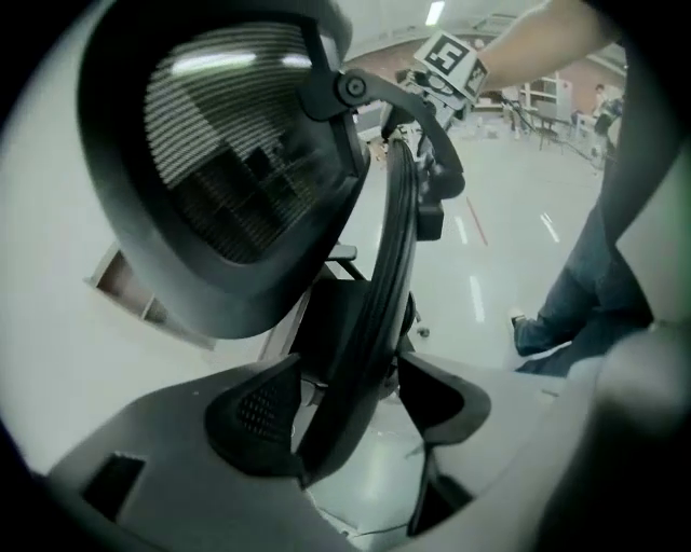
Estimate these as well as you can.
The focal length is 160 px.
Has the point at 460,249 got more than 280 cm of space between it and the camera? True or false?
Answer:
False.
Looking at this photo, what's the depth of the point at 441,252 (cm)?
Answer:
Approx. 127.4 cm.
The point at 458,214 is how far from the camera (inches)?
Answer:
Approx. 56.3 in.
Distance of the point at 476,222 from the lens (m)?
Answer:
Approx. 1.280 m.
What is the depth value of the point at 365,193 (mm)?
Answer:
Approx. 2347 mm.
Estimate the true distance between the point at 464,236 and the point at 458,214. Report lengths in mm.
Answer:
Approx. 345 mm.
